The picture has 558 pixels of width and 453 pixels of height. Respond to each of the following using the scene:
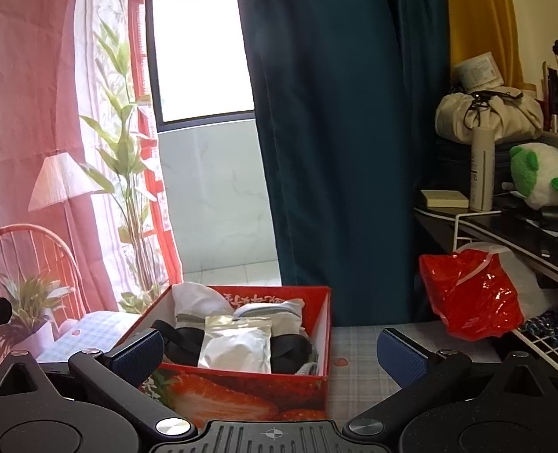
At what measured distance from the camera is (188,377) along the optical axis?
36.8 centimetres

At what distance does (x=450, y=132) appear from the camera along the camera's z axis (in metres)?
0.584

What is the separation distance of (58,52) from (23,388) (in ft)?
2.992

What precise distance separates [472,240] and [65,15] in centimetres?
109.7

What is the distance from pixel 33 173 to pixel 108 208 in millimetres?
293

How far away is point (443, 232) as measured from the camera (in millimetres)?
528

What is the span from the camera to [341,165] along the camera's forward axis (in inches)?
22.38

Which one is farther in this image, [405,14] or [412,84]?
[412,84]

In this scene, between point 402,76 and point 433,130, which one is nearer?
point 402,76

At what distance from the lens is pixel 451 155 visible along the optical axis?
61.1 centimetres

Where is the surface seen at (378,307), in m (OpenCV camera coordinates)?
(0.205, 0.164, 0.641)

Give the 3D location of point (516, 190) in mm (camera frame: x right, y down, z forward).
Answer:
(439, -76, 490)

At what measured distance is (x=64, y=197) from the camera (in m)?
0.699

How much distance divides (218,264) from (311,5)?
1989 millimetres

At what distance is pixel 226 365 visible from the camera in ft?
1.372

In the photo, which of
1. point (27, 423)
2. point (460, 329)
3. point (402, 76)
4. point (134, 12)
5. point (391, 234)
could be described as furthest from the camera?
point (134, 12)

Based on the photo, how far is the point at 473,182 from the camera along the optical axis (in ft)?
1.662

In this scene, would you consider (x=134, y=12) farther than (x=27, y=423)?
Yes

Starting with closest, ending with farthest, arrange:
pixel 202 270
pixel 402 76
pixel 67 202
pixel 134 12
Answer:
1. pixel 402 76
2. pixel 67 202
3. pixel 134 12
4. pixel 202 270

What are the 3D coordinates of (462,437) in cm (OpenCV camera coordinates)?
(3.5, 3.9, 4.5)

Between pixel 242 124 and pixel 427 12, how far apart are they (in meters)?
1.618

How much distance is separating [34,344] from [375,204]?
0.792m

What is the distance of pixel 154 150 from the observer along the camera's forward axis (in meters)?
1.108
